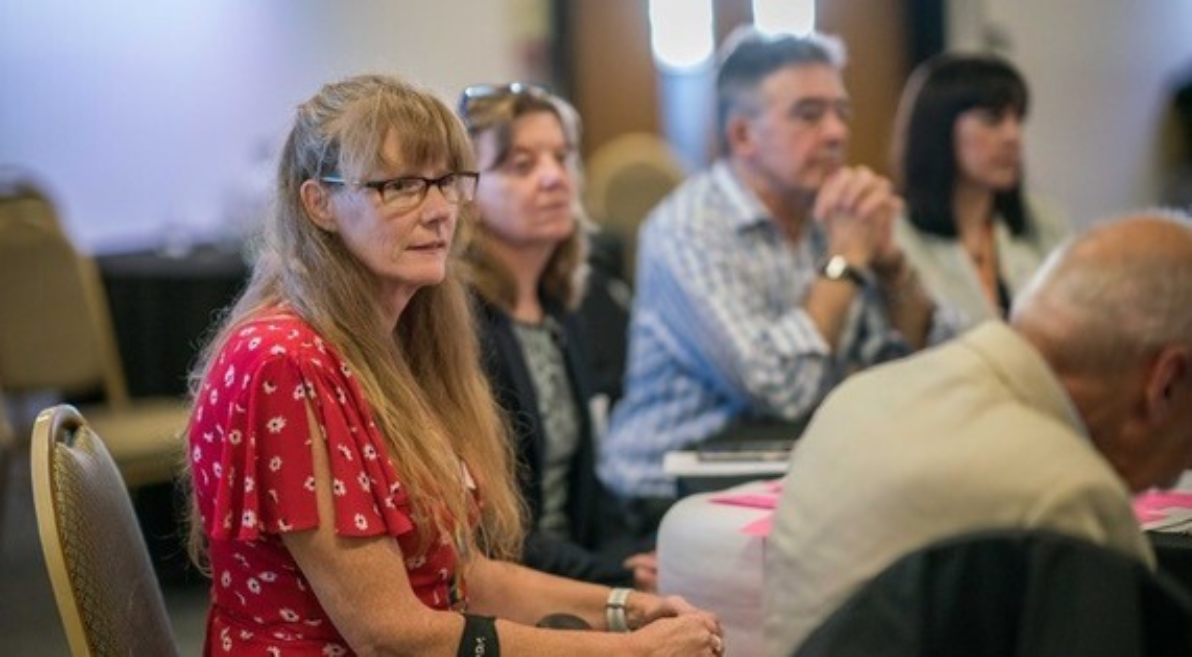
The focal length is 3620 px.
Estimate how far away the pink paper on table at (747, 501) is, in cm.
443.9
